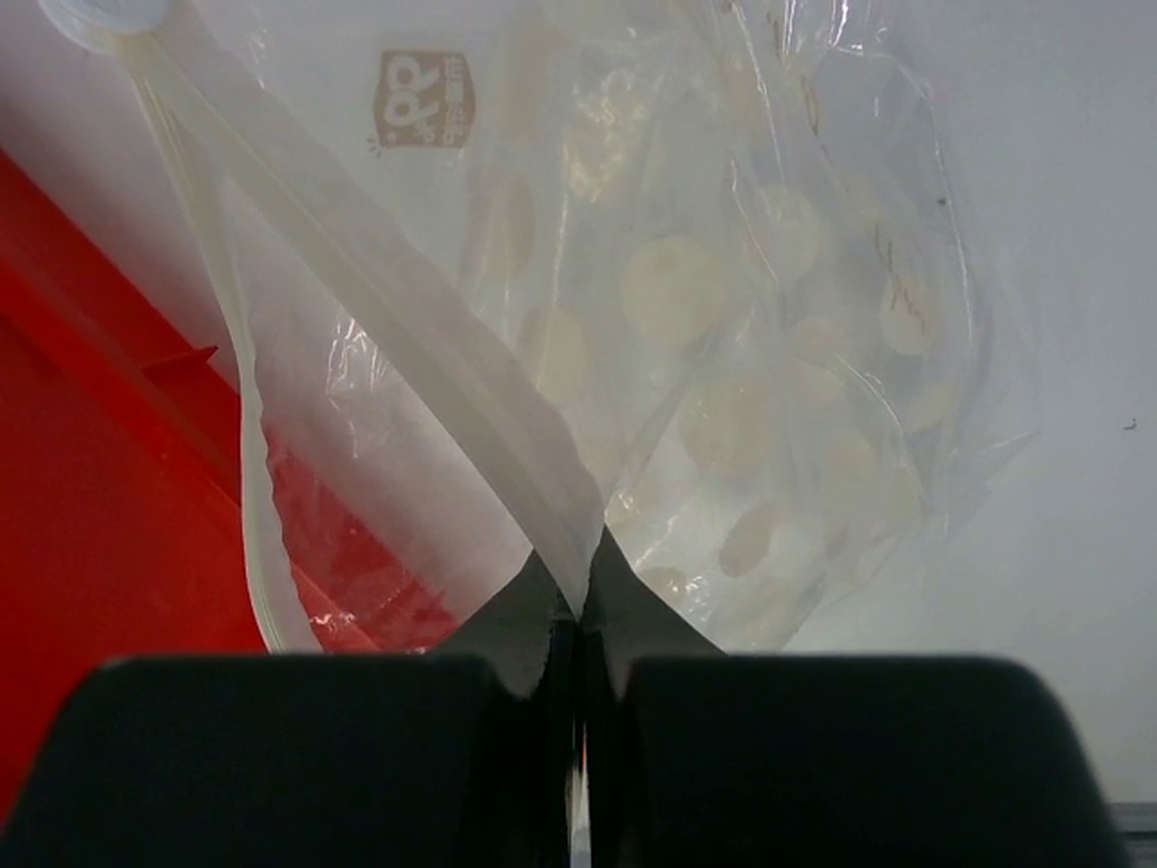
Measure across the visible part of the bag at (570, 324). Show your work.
Real span ≈ 31.6 cm
Edge pixels: (230, 324), (1009, 324)
Span in pixels = 1009 - 230 = 779 px
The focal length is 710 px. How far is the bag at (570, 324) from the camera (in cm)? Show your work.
Depth = focal length × real span / span in pixels = 710 × 31.6 / 779 = 28.8 cm
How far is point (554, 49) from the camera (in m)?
0.258
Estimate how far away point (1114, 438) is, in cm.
28.2
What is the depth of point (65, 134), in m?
0.287
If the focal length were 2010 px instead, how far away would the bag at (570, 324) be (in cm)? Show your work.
Depth = focal length × real span / span in pixels = 2010 × 31.6 / 779 = 81.5 cm
